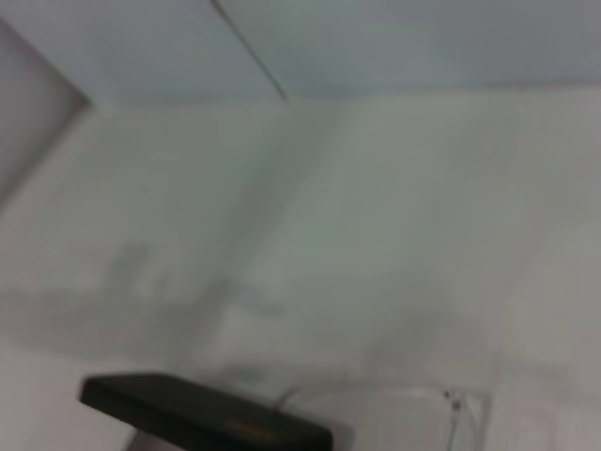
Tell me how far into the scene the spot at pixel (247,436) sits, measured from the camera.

30 cm.

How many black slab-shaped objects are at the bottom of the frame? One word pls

One

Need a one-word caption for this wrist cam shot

Blurry

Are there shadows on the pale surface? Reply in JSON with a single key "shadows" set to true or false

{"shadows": true}

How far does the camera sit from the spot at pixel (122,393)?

34 cm.

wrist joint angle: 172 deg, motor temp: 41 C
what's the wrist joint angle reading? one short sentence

The wrist joint angle is 172 deg.

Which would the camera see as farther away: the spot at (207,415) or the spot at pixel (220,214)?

The spot at pixel (220,214).

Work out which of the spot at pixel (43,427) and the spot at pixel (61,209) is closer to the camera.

The spot at pixel (43,427).

